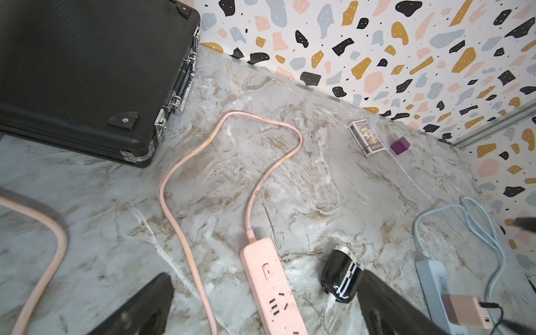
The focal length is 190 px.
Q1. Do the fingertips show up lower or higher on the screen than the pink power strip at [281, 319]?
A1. In the camera image, the fingertips appear higher than the pink power strip at [281, 319].

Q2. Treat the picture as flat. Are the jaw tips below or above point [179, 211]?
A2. In the picture, the jaw tips are below point [179, 211].

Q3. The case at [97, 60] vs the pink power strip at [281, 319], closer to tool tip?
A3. The pink power strip, it's closer.

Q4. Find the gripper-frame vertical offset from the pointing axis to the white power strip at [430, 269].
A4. The gripper should go 21.5 centimetres down.

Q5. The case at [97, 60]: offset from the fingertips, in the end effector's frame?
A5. The gripper should go 20.8 centimetres left, 10.1 centimetres up and 20.7 centimetres forward.

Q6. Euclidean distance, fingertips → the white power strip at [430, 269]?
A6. Estimated at 41.4 centimetres.

